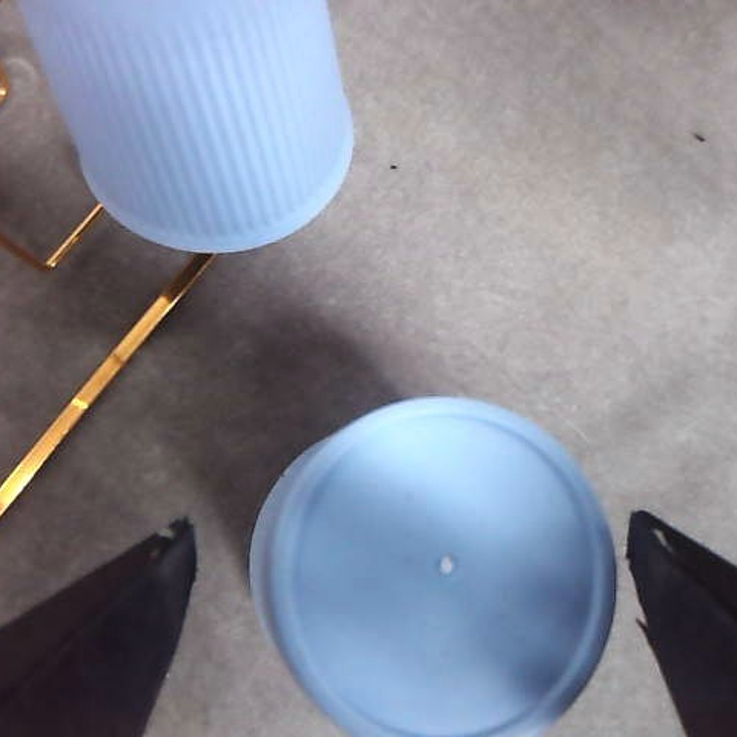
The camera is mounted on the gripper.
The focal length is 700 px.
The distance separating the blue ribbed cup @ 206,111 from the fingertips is 113mm.
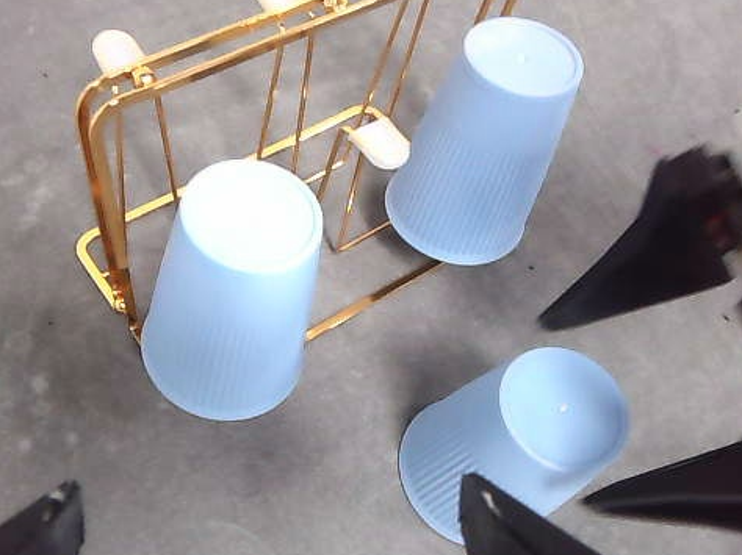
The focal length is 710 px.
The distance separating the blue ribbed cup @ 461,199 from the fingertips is 284mm.
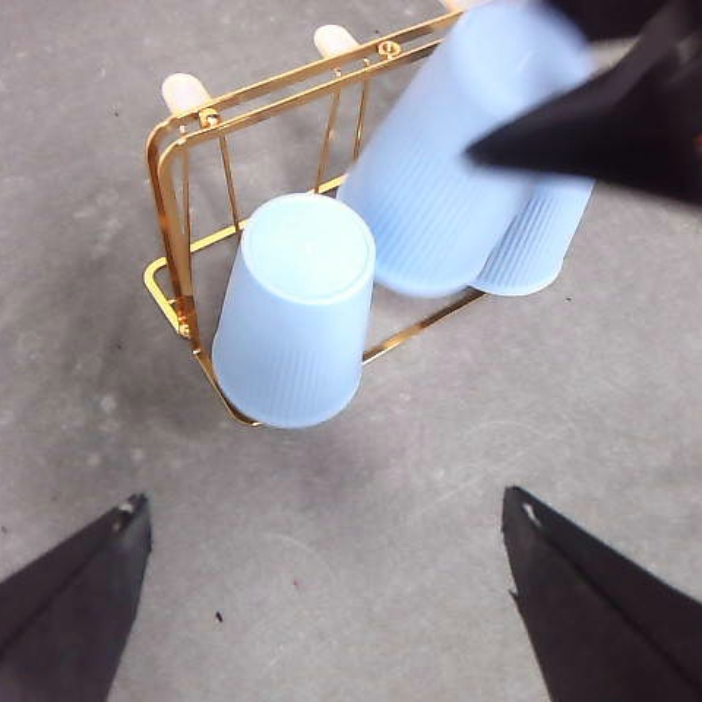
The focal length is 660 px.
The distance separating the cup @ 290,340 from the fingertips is 128mm.
